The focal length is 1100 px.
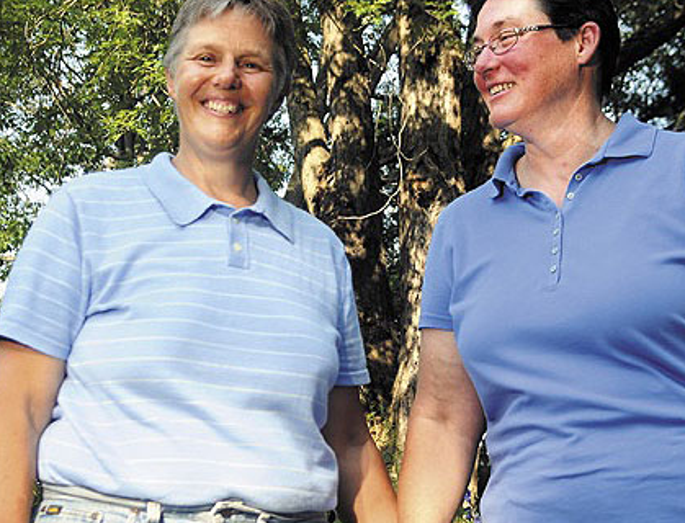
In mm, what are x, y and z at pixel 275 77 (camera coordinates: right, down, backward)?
(-141, -387, -2331)

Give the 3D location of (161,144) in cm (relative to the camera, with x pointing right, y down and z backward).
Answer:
(-189, -122, -1157)

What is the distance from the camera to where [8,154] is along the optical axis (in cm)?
1573

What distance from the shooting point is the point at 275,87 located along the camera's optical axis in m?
2.34

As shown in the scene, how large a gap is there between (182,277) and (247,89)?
443 millimetres

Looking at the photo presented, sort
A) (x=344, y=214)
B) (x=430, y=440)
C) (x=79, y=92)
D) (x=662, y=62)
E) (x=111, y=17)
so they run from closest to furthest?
(x=430, y=440) → (x=111, y=17) → (x=344, y=214) → (x=79, y=92) → (x=662, y=62)

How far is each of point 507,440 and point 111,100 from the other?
26.8 ft

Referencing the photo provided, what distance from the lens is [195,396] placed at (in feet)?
6.44

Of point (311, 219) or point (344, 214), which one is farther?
point (344, 214)

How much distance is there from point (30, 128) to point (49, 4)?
7.27 m

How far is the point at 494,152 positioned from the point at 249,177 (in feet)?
24.6

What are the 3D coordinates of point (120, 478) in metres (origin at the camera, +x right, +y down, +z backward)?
(-0.38, 0.37, -1.89)

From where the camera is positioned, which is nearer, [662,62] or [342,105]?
[342,105]

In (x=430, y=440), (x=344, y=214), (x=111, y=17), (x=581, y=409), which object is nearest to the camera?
(x=581, y=409)

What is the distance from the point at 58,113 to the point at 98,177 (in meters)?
11.4

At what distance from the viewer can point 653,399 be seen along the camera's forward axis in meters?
1.96

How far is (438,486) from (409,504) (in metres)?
0.07

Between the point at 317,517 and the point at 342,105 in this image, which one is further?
the point at 342,105

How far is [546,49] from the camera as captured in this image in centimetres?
239

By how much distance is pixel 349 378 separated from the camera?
2.34m

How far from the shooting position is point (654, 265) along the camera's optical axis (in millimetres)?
2026

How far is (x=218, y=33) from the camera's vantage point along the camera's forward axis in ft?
7.44

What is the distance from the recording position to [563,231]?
215cm
